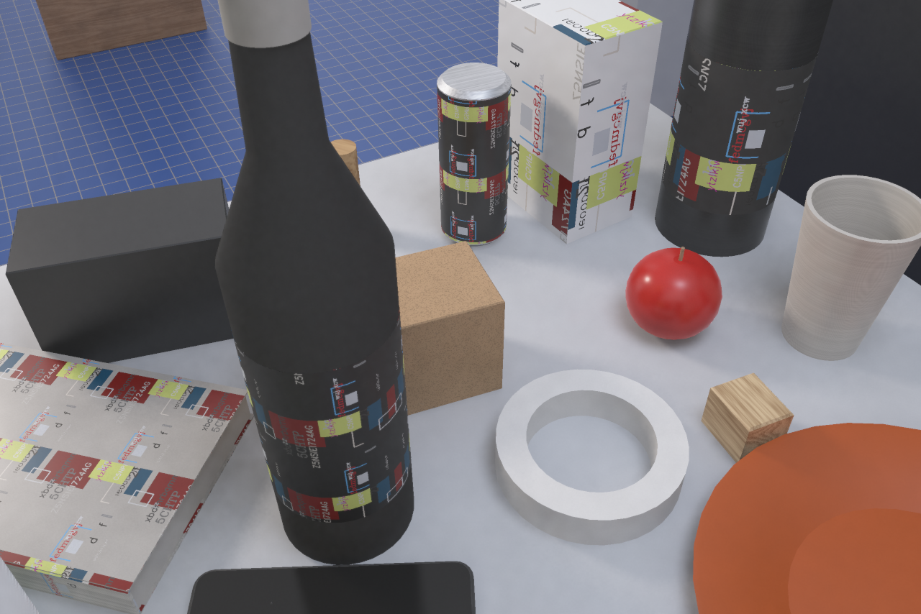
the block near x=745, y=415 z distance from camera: 48.4 cm
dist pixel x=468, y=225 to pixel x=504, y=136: 7.6 cm
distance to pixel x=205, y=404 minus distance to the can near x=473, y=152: -9.2 cm
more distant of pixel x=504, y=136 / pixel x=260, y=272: Pixel x=504, y=136
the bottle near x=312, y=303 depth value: 32.7 cm
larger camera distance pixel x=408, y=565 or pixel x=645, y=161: Pixel x=645, y=161
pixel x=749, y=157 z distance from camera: 58.9 cm
